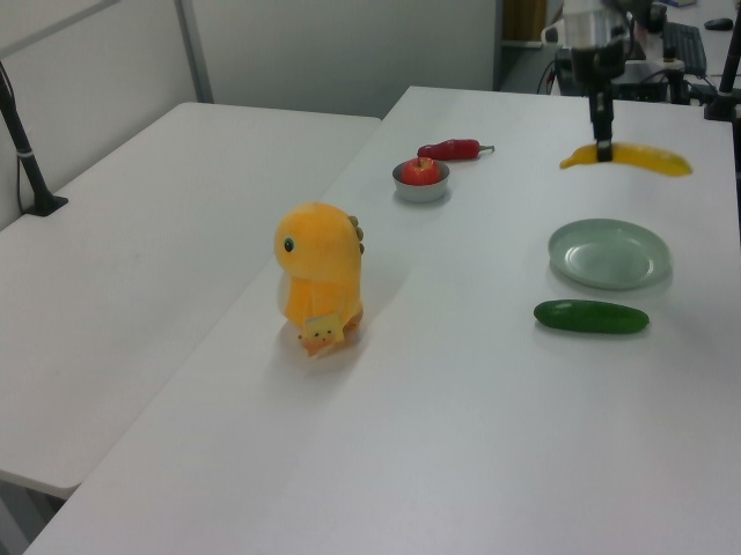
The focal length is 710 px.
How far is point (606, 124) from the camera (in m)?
1.055
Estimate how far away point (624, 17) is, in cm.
101.8
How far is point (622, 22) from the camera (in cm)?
101.3
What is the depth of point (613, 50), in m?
1.027
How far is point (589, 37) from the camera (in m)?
1.014
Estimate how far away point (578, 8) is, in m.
1.005
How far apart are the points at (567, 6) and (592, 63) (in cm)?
8.8
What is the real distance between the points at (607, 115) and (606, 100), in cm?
2.8
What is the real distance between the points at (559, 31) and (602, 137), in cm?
17.1
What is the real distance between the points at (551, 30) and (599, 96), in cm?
12.8
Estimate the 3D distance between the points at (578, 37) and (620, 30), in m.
0.057
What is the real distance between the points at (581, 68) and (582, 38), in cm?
4.7
